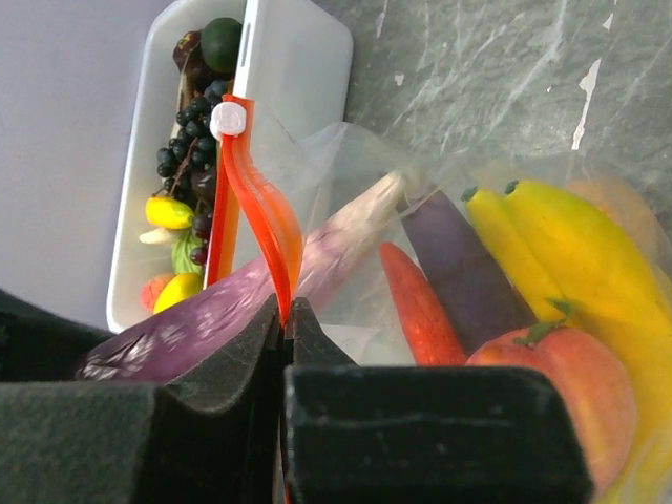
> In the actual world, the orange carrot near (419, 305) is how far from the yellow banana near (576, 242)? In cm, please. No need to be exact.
8
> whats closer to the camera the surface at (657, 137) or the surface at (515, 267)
surface at (515, 267)
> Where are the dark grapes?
The dark grapes are in the white bin with other produce.
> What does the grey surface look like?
Marbled, with pale streaks
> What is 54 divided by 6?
Nine
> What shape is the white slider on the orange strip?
Round, like a disc
